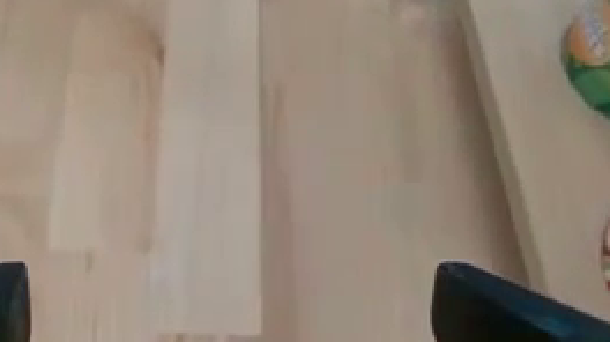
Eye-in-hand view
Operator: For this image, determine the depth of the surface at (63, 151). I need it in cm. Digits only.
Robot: 33.0
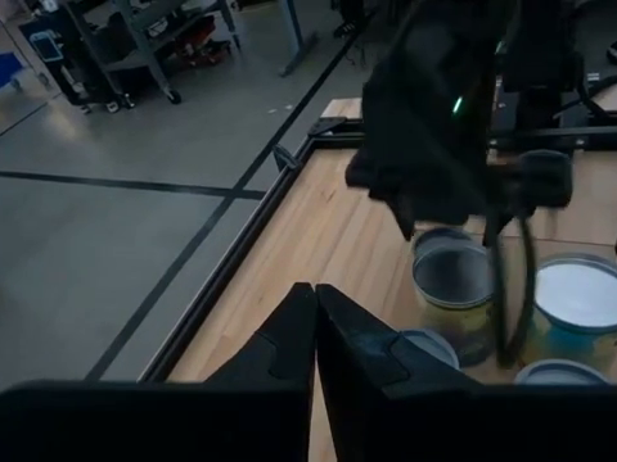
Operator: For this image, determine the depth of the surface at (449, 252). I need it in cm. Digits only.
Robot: 36.4
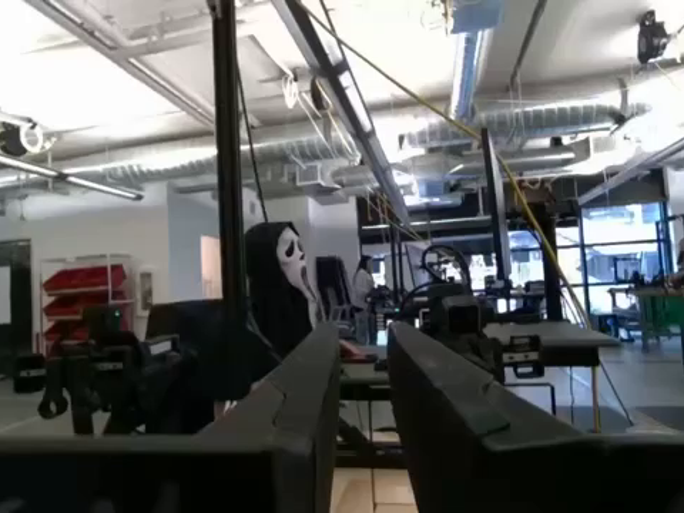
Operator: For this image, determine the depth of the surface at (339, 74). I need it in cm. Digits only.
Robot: 300.0
